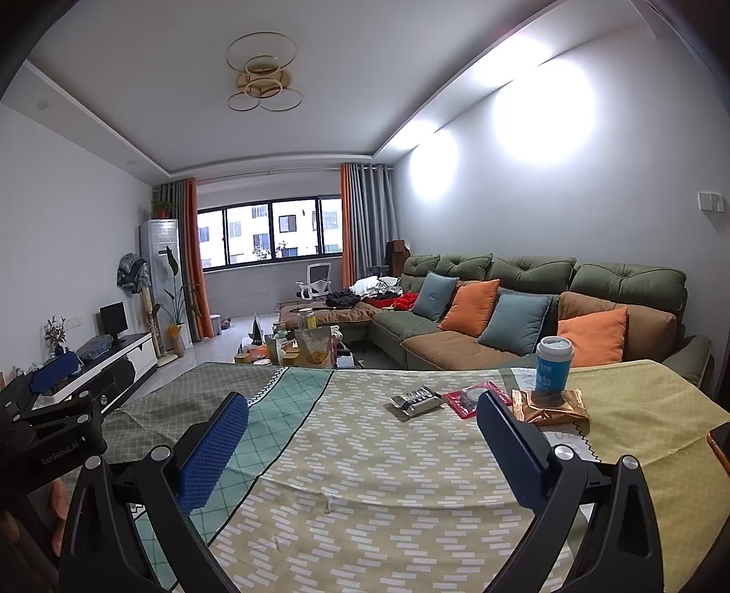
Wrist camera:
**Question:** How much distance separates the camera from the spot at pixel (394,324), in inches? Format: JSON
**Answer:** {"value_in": 82.9}

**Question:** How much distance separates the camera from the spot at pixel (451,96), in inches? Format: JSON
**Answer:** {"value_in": 70.8}

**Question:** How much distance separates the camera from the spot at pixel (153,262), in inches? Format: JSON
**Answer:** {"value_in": 102.8}

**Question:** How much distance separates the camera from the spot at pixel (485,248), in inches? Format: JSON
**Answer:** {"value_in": 85.8}

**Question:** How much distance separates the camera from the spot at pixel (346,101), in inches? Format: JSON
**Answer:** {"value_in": 78.5}

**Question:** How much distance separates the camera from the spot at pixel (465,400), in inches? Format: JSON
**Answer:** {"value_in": 13.4}

